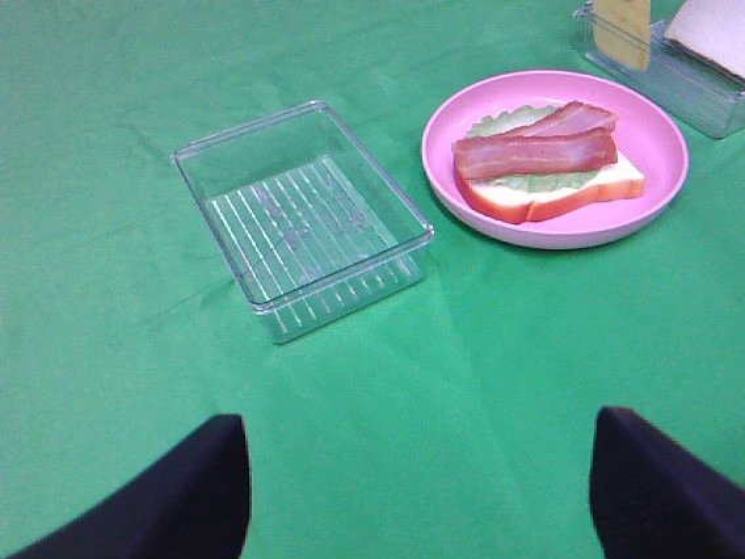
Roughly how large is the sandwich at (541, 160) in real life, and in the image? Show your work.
Actual size ≈ 12.9 cm
Edge pixels: (457, 182), (614, 142)
Size in the image = √((614 − 457)² + (182 − 142)²) = 162 px
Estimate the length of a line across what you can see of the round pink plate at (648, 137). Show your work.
Actual size ≈ 20.8 cm
Edge pixels: (422, 159), (687, 159)
Size in the image = 687 − 422 = 265 px
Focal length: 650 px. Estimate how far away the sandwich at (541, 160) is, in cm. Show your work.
Depth = focal length × actual size / size in the image = 650 × 12.9 / 162 = 51.8 cm
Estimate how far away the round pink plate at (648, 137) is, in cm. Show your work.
Depth = focal length × actual size / size in the image = 650 × 20.8 / 265 = 51.0 cm
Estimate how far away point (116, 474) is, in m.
0.386
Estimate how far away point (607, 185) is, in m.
0.506
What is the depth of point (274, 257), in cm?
49.5
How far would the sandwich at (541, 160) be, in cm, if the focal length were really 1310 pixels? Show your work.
Depth = focal length × actual size / size in the image = 1310 × 12.9 / 162 = 104.3 cm
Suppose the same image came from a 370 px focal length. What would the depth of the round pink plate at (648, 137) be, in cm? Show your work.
Depth = focal length × actual size / size in the image = 370 × 20.8 / 265 = 29.0 cm
